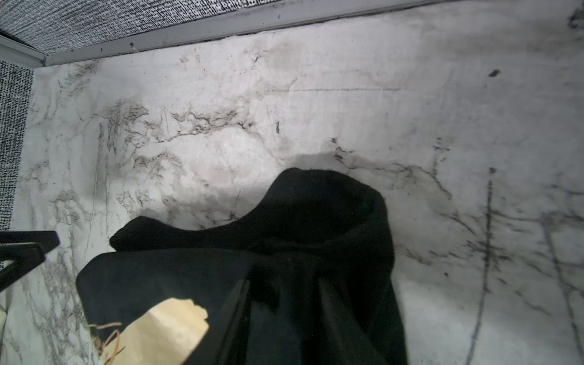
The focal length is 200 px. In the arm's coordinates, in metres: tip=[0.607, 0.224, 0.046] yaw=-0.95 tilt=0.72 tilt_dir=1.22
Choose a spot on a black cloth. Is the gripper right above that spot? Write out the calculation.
Black cloth: at (315, 231)
Going straight down, the gripper lands at: (286, 294)
Gap right in the picture ≈ 0.005 m
Gap up in the picture ≈ 0.025 m
Picture right, in the arm's axes = (cos(yaw), sin(yaw)) = (cos(-0.95), sin(-0.95)) = (0.582, -0.813)
Picture up, in the arm's axes = (-sin(yaw), cos(yaw)) = (0.813, 0.582)
Move = gap right · picture right + gap up · picture up = 0.005 · (0.582, -0.813) + 0.025 · (0.813, 0.582) = (0.023, 0.010) m
New position = tip + move = (0.607, 0.224) + (0.023, 0.010) = (0.630, 0.234) m
Distance to move = √(0.023² + 0.010²) = 0.025 m
Lined up (within 0.02 m)? 0.025 ≥ 0.02, so no
